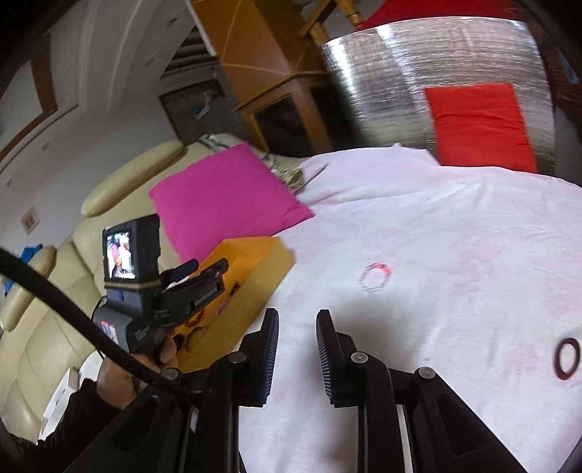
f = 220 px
Q: I need to know which of point (x=205, y=86) and point (x=318, y=190) is farther from the camera.
A: Point (x=205, y=86) is further away.
Q: What's the straight distance from point (x=348, y=329) over to point (x=317, y=355)?
A: Approximately 0.052m.
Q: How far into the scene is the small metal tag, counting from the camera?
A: No small metal tag in view, so I can't say.
Q: Estimate how far point (x=142, y=108) lies from the box near (x=262, y=276) in the physical scene.
A: roughly 4.321m
